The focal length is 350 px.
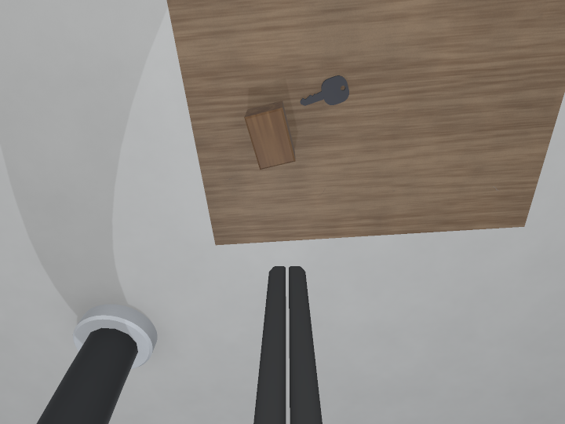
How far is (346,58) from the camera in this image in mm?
273

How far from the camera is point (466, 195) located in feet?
1.082

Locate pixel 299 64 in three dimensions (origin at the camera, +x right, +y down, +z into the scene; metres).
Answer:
(0.013, -0.116, 0.276)

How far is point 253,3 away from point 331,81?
8.1 cm

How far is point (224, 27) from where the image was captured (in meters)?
0.263

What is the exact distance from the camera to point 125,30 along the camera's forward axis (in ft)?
0.868

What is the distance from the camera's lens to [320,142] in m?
0.306

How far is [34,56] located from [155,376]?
0.384 m

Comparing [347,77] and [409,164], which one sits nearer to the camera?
[347,77]

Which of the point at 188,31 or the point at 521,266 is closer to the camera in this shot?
the point at 188,31

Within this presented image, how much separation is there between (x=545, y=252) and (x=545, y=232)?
26 millimetres

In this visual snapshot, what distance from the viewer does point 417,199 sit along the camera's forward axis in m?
0.332

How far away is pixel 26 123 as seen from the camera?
29.9 cm

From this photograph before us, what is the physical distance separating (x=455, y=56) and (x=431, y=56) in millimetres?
18

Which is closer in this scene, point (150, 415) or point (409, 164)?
point (409, 164)

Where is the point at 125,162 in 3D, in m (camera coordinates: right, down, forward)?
(-0.141, -0.045, 0.315)

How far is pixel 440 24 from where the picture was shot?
0.859 feet

